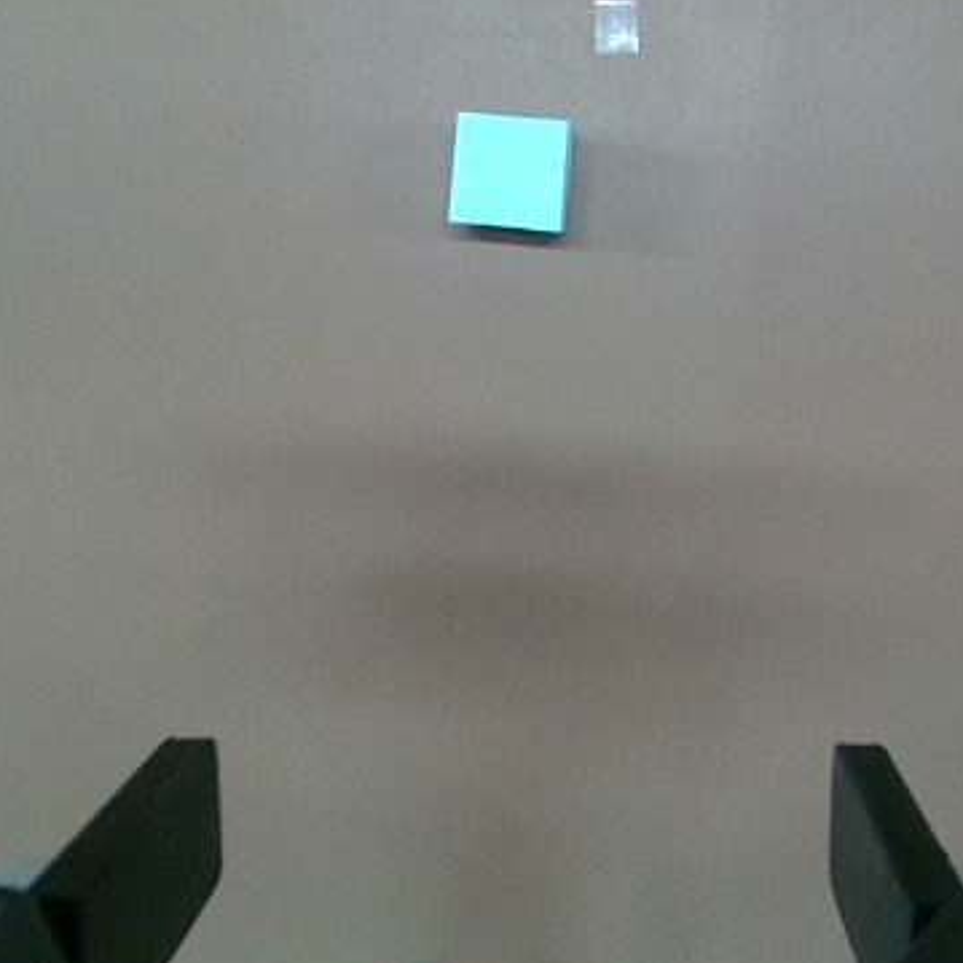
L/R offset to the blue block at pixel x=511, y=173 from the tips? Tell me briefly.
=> Roughly 3.6 centimeters left for the blue block at pixel x=511, y=173.
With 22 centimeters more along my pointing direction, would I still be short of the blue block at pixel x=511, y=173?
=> yes
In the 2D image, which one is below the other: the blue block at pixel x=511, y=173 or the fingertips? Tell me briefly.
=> In the 2D image, the fingertips are below the blue block at pixel x=511, y=173.
